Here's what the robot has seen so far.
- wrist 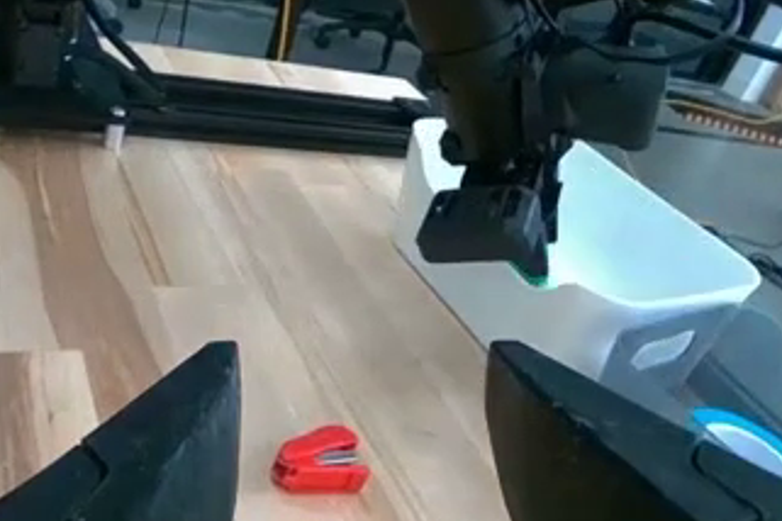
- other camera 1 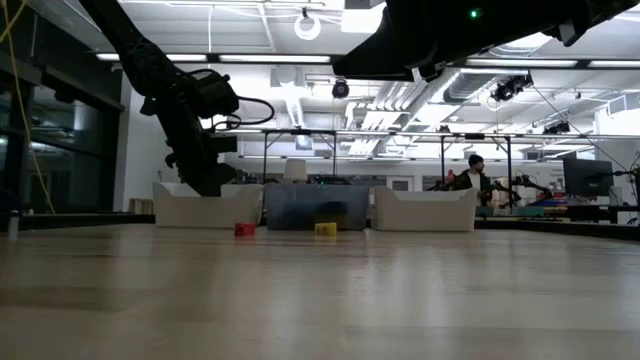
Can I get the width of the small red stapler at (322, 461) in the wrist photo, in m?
Approximately 0.027 meters.

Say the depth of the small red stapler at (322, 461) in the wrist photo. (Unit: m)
Approximately 0.332 meters.

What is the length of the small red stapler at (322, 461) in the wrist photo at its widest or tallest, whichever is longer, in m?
Approximately 0.040 meters.

